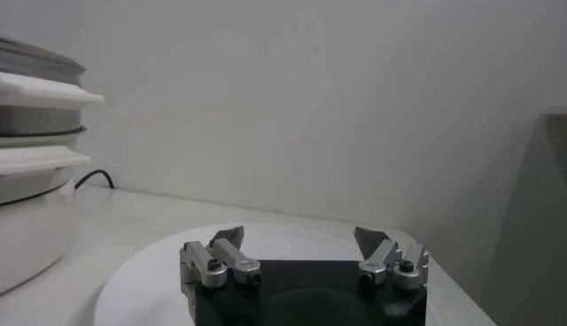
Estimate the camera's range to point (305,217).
23.6 inches
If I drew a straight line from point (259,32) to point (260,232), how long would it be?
14.8 inches
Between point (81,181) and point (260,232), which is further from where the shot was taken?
Point (81,181)
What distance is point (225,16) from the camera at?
21.9 inches
